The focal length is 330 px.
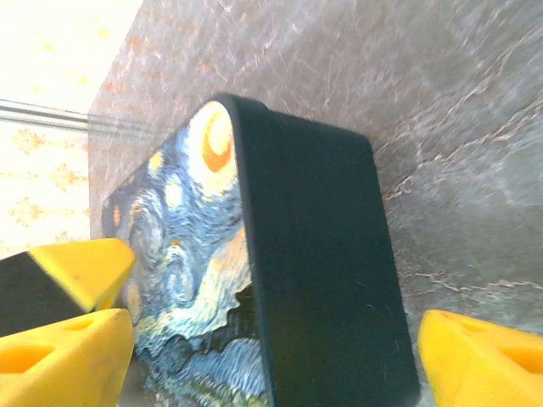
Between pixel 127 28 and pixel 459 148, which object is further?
pixel 127 28

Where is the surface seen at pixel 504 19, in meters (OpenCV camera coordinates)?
(0.078, -0.062, 0.112)

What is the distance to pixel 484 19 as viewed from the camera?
0.384ft

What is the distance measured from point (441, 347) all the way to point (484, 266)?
48 mm

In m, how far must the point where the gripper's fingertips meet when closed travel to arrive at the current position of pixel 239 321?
0.01

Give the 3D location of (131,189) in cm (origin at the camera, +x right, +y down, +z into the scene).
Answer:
(-7.6, -0.6, 17.7)

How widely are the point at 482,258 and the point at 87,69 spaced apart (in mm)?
632

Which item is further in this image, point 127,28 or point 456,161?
point 127,28

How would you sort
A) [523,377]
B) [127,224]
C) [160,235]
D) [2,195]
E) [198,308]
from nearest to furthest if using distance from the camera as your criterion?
[523,377] < [198,308] < [160,235] < [127,224] < [2,195]

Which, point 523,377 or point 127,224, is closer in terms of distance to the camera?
point 523,377

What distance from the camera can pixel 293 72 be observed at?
0.19m

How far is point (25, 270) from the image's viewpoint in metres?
0.12

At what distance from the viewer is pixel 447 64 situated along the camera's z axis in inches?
4.98

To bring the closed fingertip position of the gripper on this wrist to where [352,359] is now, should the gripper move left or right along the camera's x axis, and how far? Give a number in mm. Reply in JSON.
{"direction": "right", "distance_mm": 25}

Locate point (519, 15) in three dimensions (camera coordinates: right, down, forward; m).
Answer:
(0.081, -0.061, 0.109)

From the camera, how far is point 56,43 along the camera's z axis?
49.0 centimetres

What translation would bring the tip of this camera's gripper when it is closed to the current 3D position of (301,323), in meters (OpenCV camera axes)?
(0.007, 0.000, 0.002)

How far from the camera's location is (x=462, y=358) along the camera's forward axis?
7.4cm

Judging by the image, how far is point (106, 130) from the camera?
537mm

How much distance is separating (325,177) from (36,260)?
11.5cm

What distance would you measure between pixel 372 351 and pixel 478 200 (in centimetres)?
6.5

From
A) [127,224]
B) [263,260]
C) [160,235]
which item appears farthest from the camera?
[127,224]

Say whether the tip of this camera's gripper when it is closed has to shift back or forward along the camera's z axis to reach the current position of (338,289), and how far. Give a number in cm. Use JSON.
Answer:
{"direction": "forward", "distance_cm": 1.7}

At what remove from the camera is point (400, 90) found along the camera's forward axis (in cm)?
14.1

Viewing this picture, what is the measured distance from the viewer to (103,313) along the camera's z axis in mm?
87

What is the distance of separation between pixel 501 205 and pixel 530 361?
56mm

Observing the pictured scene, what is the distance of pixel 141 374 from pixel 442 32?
20.1 centimetres
